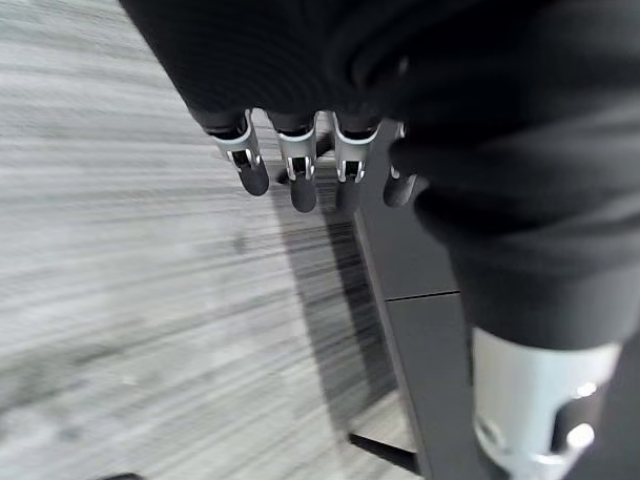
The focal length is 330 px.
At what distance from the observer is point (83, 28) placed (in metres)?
0.584

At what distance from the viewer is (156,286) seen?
22.12 inches

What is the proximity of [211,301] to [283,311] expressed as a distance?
0.157 m

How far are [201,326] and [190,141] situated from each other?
354 mm

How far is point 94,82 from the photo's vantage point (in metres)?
0.577

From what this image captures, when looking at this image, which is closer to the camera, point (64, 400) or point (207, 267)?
point (64, 400)

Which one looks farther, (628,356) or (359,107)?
(628,356)

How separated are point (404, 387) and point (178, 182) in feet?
1.807

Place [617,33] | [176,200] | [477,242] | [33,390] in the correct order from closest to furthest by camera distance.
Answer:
[617,33] < [477,242] < [33,390] < [176,200]

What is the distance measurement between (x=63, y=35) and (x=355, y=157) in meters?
0.676

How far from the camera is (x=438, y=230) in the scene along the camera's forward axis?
0.226 feet

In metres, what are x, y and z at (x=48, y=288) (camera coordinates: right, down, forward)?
(-0.380, 0.069, 0.477)

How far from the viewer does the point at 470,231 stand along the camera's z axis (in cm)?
6.0

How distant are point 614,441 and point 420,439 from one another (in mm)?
282

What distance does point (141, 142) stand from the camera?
23.70 inches

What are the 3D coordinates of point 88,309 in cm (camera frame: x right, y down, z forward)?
(-34.1, 10.4, 49.9)

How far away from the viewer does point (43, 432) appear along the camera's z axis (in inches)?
17.18

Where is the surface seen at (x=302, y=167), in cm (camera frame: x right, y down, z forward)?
(-0.8, -3.5, 16.0)

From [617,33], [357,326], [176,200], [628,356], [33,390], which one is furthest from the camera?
[357,326]

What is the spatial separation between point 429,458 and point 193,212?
1.971ft

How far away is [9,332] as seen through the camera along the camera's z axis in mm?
440

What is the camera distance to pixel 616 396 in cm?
33.4
